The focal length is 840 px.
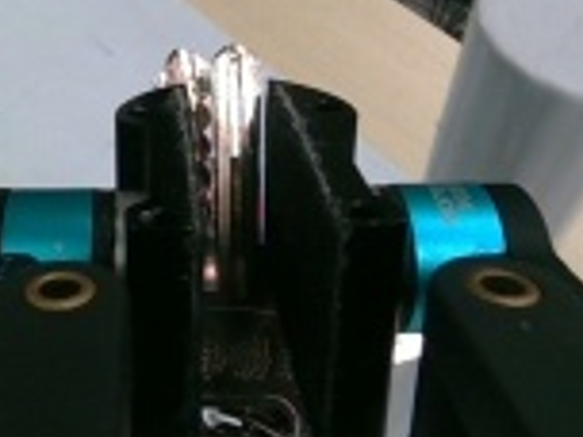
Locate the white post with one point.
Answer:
(561, 97)

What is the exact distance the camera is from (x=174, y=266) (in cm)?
7.8

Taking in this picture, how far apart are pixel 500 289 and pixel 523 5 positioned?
0.104ft

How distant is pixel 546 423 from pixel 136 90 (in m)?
0.350

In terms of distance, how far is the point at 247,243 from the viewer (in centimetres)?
12.1

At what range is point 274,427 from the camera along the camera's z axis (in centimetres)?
10.6

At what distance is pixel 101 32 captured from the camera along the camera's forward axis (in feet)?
1.329

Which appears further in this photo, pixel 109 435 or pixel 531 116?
pixel 531 116

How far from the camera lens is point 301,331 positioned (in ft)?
0.313

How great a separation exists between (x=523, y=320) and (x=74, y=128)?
337mm

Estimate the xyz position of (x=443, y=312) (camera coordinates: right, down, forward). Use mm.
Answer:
(12, 8, 74)

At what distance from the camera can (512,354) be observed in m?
0.067

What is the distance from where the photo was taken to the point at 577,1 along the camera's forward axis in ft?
0.300

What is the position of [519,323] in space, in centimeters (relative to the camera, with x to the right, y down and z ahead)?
(1.7, 0.8, 7.1)

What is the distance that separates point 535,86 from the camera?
86 millimetres

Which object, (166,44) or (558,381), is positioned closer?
(558,381)

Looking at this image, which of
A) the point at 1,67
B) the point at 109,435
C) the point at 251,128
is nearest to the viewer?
the point at 109,435

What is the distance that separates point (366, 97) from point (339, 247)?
0.320m
